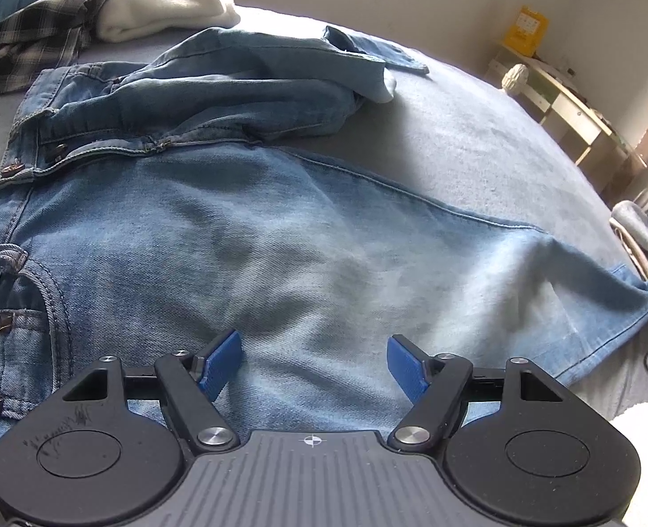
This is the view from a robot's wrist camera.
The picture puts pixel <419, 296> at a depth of twenty-one centimetres.
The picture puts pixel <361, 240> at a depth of twenty-two centimetres.
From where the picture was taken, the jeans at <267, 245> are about nineteen centimetres away.
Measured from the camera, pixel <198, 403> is seven centimetres away.
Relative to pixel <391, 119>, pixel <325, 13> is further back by seventy-seven centimetres.
